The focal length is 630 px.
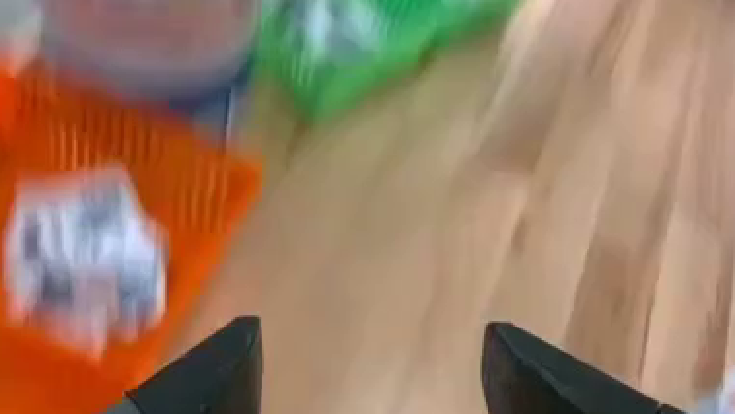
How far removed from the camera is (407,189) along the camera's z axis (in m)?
0.375

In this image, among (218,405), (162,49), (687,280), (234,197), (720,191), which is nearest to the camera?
(218,405)

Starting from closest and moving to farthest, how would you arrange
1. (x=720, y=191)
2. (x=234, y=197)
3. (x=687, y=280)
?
(x=234, y=197) → (x=687, y=280) → (x=720, y=191)

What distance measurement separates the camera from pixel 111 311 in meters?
0.280

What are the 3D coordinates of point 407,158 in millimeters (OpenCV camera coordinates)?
(23, -29, 389)

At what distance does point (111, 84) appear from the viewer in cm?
28.3

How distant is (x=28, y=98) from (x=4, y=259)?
8.0cm

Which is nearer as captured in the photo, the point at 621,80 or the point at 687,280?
the point at 687,280

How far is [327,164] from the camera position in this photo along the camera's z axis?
1.226ft

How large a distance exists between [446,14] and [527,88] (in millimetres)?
89

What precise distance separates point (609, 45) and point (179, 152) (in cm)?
35.6

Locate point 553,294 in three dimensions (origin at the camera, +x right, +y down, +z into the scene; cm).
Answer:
(10.2, 4.9, 35.3)

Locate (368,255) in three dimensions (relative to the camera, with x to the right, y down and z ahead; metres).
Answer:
(0.000, 0.027, 0.342)

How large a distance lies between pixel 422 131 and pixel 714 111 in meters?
0.233

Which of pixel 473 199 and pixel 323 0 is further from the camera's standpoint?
pixel 323 0

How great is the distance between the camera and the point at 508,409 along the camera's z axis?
95 millimetres

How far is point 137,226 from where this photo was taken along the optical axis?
30.8cm

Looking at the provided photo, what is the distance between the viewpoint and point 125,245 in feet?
0.988

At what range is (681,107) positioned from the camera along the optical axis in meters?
0.474

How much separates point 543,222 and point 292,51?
177 millimetres

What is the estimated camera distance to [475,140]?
1.347 feet

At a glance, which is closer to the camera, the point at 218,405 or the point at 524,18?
the point at 218,405

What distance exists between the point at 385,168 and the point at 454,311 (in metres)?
0.099
